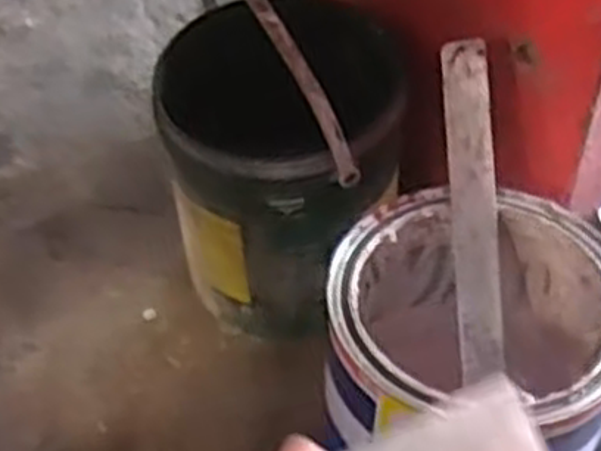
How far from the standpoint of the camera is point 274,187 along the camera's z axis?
2.189ft

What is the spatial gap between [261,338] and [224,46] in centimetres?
22.2

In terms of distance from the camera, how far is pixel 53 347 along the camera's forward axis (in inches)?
32.07

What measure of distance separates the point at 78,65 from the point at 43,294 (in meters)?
0.29

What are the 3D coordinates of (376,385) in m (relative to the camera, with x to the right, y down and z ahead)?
(0.039, 0.083, 0.544)

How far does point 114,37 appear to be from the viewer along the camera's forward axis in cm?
106.4

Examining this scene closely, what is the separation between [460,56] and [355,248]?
0.413 ft

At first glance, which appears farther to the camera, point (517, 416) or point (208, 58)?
point (208, 58)

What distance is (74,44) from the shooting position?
1060mm

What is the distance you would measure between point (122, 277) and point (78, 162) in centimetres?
14.6

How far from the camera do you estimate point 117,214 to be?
895 mm

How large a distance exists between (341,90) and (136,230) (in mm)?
224

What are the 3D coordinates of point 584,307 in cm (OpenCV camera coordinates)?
(16.8, 4.9, 63.2)

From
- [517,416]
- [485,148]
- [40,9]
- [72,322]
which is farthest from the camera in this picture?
[40,9]

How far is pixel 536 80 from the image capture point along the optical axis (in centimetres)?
64.3

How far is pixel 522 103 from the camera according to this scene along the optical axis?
2.177 feet

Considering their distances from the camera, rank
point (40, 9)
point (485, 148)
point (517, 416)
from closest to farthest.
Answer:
point (517, 416) → point (485, 148) → point (40, 9)

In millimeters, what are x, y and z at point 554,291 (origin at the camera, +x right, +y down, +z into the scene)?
(159, 41, 667)

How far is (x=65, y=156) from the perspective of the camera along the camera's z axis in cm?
94.9

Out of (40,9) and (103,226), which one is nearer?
(103,226)

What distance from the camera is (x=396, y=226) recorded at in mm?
618

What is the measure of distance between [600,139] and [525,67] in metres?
0.06

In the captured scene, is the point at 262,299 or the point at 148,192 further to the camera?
the point at 148,192
